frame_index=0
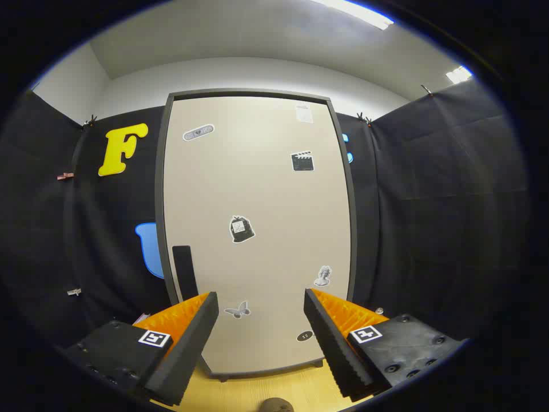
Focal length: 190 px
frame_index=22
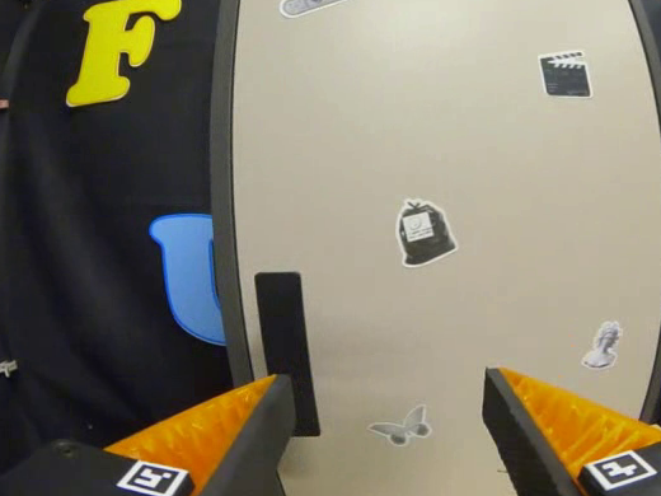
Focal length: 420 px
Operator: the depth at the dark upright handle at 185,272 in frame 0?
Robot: 10.5 in.
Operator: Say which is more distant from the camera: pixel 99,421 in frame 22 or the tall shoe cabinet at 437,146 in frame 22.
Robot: Pixel 99,421 in frame 22.
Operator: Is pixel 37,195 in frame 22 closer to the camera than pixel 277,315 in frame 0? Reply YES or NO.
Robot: NO.
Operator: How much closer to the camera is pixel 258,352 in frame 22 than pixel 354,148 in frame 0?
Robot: 27.8 in.
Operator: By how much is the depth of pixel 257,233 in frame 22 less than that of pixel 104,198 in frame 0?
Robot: 13.2 in.
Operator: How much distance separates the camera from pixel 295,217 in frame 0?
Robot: 12.6 in.
